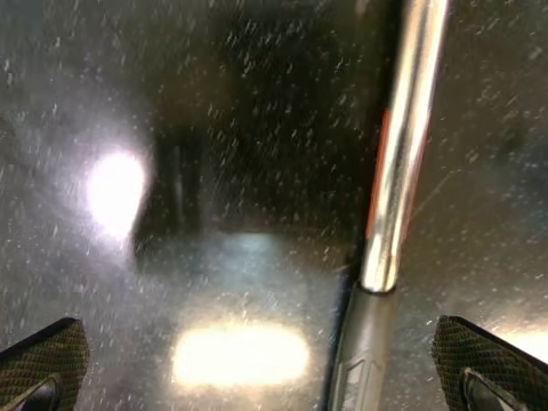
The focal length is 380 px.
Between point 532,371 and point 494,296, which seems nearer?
point 532,371

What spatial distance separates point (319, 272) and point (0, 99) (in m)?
0.102

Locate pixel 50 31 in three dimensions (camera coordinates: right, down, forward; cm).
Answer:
(-5.6, -4.4, 9.2)

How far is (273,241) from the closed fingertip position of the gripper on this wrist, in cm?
2.5

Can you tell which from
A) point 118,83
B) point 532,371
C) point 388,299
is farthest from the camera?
point 388,299

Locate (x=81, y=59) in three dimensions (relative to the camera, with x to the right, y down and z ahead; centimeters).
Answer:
(-4.9, -3.7, 9.4)

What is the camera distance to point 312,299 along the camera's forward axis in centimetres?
12.0

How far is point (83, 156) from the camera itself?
0.103 m

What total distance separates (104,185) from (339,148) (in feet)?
0.222

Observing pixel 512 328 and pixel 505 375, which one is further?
pixel 512 328

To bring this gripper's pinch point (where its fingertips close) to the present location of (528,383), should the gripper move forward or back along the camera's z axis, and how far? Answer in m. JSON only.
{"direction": "back", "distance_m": 0.031}

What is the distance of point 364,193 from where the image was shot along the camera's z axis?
0.108 m

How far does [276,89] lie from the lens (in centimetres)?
9.7

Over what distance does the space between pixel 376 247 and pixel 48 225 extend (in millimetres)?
98

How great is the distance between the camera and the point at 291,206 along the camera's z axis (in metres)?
0.109

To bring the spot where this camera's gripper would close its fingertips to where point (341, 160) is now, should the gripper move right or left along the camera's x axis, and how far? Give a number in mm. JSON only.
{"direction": "right", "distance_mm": 22}

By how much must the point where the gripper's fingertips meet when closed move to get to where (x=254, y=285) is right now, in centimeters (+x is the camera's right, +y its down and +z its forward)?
(-0.3, -0.6, 2.0)

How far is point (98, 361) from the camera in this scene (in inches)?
5.10

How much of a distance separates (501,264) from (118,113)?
0.397ft

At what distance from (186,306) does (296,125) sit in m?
0.068

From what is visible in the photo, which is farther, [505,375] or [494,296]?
[494,296]

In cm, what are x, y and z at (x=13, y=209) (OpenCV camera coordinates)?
(-7.8, 0.1, 10.9)

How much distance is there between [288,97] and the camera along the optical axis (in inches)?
3.86

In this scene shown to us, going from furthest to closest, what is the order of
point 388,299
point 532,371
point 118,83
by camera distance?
point 388,299 → point 118,83 → point 532,371

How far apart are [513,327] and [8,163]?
16.5 centimetres

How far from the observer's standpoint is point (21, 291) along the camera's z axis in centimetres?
11.9

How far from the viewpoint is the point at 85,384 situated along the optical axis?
0.134 metres
